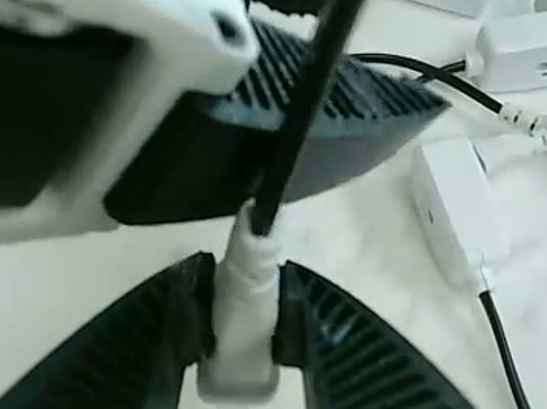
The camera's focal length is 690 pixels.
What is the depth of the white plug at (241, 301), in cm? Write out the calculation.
Physical size ≈ 1.1 cm
Opposite edges: (213, 300), (277, 303)
Size in the image = √((277 − 213)² + (303 − 300)²) = 64 px
Distance from the camera = focal length × physical size ÷ size in the image = 690 × 1.1 ÷ 64 = 11.9 cm
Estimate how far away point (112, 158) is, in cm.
8.5
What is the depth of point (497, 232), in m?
0.237
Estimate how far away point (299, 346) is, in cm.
11.4
